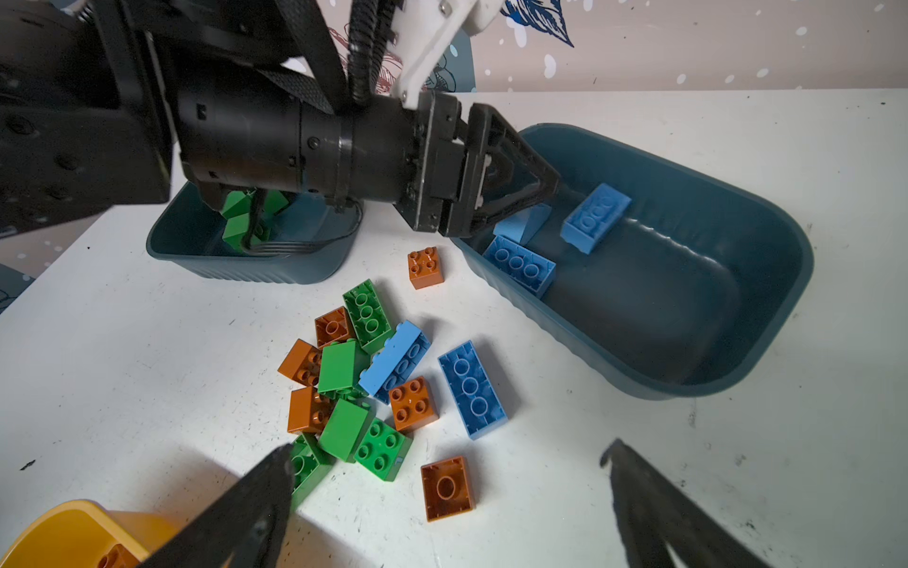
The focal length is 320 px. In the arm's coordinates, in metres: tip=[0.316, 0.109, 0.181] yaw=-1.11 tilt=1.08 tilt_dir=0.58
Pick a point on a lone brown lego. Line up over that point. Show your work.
Lone brown lego: pixel (425, 266)
Going straight down, the gripper lands at: (502, 491)
Gap right in the image ≈ -0.057 m
Gap up in the image ≈ 0.182 m
Image right, in the arm's axes = (cos(yaw), sin(yaw)) = (cos(-1.11), sin(-1.11)) = (0.445, -0.896)
Image up, in the arm's axes = (-sin(yaw), cos(yaw)) = (0.896, 0.445)
Move = gap right · image right + gap up · image up = -0.057 · (0.445, -0.896) + 0.182 · (0.896, 0.445) = (0.138, 0.132) m
Goal = tip + move = (0.316, 0.109) + (0.138, 0.132) = (0.454, 0.241) m
Length of the move = √(0.138² + 0.132²) = 0.191 m
Lined up before moving (within 0.02 m)? 0.191 ≥ 0.02, so no
